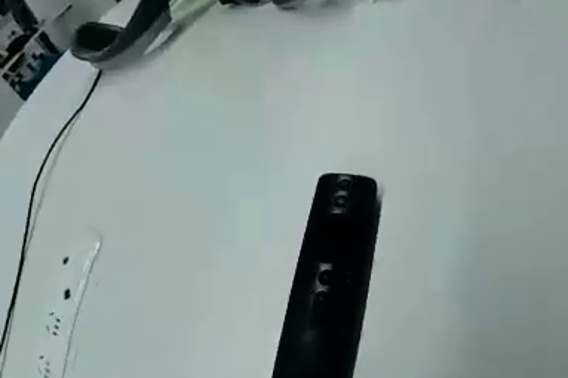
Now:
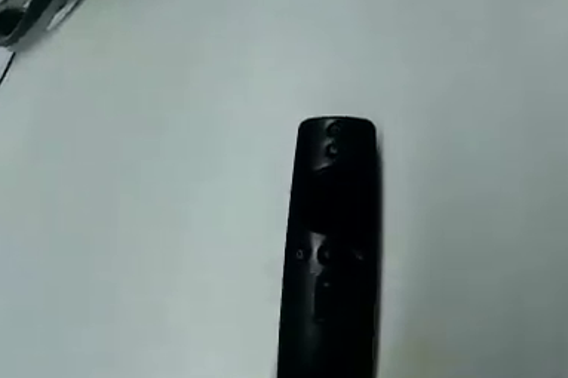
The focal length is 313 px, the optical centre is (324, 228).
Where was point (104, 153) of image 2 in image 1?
[284, 208]
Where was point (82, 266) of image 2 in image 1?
[267, 322]
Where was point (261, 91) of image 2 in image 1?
[445, 172]
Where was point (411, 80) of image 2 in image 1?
[550, 172]
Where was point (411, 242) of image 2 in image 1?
[561, 303]
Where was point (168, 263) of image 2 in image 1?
[381, 323]
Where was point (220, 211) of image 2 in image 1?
[428, 279]
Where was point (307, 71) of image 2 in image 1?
[478, 158]
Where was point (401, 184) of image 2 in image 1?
[553, 260]
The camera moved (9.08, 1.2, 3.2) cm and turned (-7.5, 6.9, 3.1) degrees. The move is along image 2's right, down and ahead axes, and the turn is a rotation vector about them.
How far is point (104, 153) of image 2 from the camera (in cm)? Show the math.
In image 1: (284, 208)
Lens distortion: too large to triangulate
Estimated depth ≈ 16.1 cm
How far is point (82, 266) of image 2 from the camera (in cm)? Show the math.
In image 1: (267, 322)
Lens distortion: too large to triangulate
Estimated depth ≈ 14.2 cm
